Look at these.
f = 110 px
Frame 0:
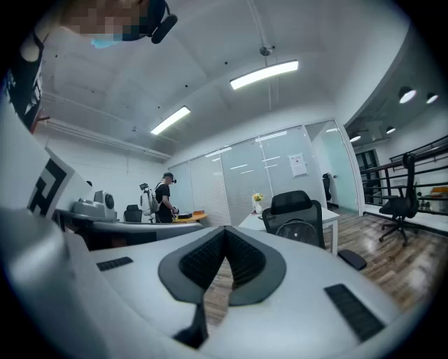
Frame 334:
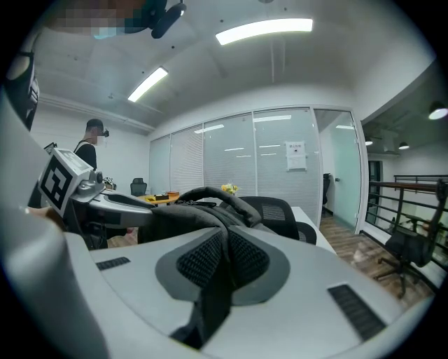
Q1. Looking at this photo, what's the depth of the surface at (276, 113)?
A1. 1.62 m

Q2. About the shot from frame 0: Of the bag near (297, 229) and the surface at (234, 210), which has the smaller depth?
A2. the bag near (297, 229)

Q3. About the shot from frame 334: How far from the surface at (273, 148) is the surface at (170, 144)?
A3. 2.51 m

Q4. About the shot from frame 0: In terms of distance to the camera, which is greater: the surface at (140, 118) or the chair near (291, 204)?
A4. the surface at (140, 118)

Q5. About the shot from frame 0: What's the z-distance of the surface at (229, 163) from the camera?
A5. 2.62 m

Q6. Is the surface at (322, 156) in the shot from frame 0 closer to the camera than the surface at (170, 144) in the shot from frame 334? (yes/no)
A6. yes

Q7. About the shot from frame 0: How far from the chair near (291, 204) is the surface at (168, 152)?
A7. 4.10 m

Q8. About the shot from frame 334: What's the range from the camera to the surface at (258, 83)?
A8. 1.70 m

